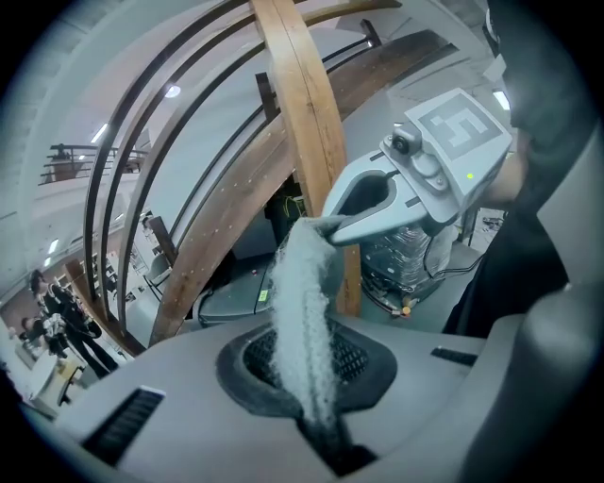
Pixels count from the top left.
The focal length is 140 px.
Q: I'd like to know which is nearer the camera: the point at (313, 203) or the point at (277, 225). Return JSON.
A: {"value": "point at (313, 203)"}
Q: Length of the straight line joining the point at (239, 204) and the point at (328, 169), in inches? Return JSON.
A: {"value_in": 14.8}
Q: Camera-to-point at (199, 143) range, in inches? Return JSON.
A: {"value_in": 55.3}
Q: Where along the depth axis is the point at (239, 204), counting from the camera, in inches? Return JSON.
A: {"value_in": 21.9}
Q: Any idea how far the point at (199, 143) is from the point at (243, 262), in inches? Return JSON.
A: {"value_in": 67.3}
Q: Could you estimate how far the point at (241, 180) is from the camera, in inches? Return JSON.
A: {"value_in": 20.7}
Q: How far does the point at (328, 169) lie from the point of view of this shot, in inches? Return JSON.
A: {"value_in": 16.2}
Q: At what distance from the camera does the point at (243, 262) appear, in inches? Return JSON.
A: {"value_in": 37.7}
